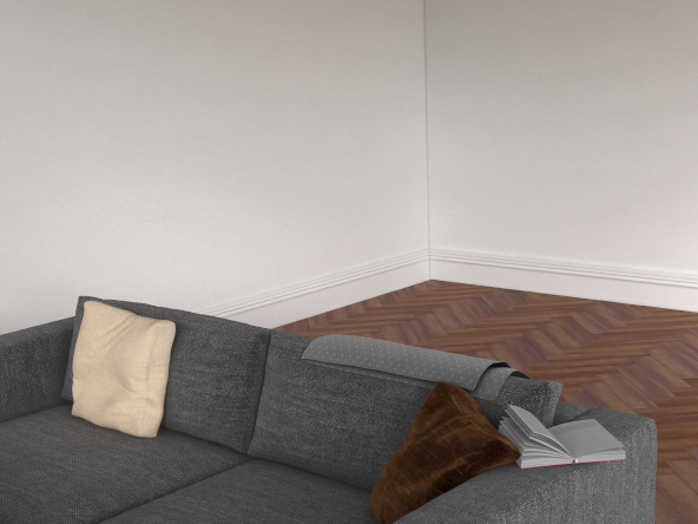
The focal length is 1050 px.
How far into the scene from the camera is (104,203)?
576 cm

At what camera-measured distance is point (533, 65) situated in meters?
7.28

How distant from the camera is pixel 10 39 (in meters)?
5.25

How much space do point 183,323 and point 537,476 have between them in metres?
1.71

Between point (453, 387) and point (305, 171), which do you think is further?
point (305, 171)

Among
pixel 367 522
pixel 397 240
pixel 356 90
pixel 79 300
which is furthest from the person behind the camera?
pixel 397 240

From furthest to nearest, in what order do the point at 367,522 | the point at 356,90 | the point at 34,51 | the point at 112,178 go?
the point at 356,90 → the point at 112,178 → the point at 34,51 → the point at 367,522

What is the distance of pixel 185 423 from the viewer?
3759 mm

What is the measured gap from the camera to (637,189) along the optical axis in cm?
693

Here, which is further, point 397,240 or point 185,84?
point 397,240

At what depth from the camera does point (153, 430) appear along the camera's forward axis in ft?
12.3

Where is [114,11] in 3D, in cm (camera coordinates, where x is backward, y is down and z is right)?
(-572, -134, -126)

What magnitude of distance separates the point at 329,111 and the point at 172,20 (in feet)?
4.69

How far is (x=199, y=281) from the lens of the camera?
20.8 feet

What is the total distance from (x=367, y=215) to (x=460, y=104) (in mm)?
1073

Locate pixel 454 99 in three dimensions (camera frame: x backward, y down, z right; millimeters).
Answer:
(-7742, -1170, 765)

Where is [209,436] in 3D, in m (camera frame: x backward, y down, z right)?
(-3.69, 0.62, -0.50)

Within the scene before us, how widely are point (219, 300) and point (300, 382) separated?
312cm

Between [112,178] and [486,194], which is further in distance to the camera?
[486,194]

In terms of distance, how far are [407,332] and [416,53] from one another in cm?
229

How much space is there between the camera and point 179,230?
6183 millimetres

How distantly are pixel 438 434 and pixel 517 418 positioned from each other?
221 millimetres

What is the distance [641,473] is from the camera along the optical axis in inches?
116
